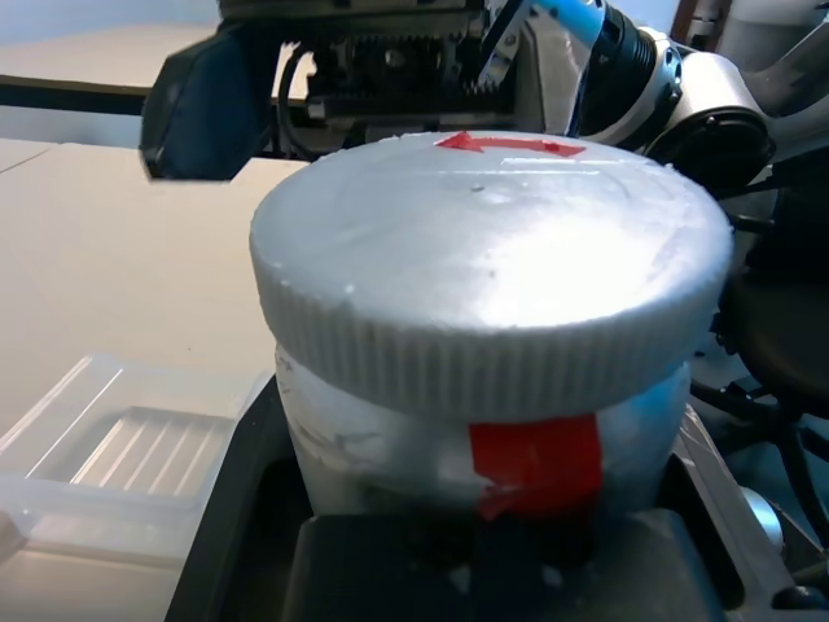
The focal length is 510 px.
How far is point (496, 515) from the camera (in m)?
0.06
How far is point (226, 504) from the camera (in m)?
0.07
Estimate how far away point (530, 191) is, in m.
0.07
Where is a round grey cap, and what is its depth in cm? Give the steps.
Location: (496, 277)
Edges: (257, 277), (723, 277)
Apparent size = 723 - 257 = 466 px
Actual size ~ 5.4 cm
Distance from the camera = focal length * actual size / apparent size = 510 * 5.4 / 466 = 5.9 cm
